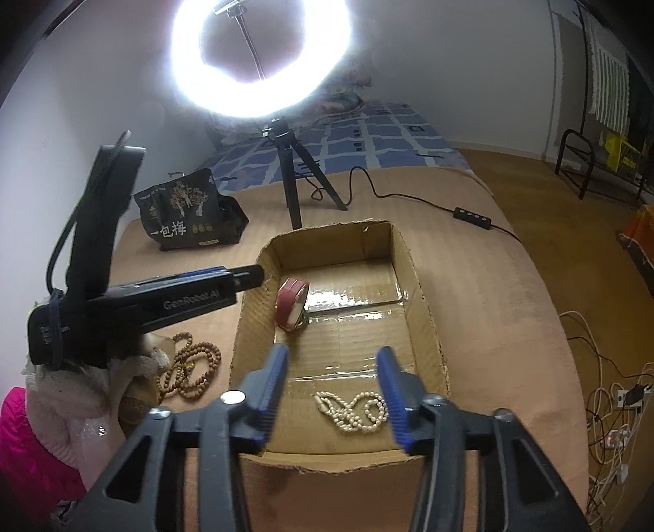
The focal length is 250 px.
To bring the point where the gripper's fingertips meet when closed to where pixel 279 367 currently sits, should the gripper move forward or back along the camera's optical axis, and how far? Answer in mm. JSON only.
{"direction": "back", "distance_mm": 29}

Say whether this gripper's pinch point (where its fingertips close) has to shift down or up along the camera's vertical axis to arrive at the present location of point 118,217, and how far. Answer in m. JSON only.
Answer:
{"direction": "up", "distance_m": 0.071}

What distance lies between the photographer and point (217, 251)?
0.426 metres

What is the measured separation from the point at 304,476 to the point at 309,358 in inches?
4.94

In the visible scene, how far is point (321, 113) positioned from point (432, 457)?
1164 mm

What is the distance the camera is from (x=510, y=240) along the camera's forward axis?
1.080ft

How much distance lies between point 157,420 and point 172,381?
26.4 centimetres

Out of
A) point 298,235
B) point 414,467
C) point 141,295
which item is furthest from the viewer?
point 298,235

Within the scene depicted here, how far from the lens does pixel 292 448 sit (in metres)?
0.197

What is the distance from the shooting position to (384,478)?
172mm

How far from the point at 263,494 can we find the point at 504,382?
0.268 meters

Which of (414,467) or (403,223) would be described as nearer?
(414,467)

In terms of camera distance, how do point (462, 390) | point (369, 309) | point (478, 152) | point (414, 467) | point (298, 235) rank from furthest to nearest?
1. point (478, 152)
2. point (298, 235)
3. point (369, 309)
4. point (462, 390)
5. point (414, 467)

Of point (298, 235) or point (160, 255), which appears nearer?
point (298, 235)

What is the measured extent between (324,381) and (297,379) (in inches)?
1.12

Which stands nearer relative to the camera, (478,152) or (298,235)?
(298,235)

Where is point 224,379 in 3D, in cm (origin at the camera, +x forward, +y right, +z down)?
(26.1, -12.3, 11.1)

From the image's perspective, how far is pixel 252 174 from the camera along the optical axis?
0.665m

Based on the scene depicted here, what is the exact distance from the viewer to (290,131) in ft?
1.054

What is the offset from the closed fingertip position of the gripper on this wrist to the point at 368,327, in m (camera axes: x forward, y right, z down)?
(0.143, 0.042, 0.011)

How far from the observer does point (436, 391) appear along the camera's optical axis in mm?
178

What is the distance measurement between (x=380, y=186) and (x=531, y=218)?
35.45 inches

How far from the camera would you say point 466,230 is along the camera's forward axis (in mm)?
357

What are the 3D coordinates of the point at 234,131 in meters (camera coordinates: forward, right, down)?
(0.946, -0.437, -0.702)

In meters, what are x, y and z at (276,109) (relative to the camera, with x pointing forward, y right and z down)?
(0.280, -0.072, -0.240)

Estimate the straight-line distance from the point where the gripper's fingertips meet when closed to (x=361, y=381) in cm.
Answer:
12.2

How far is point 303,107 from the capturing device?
2.904 ft
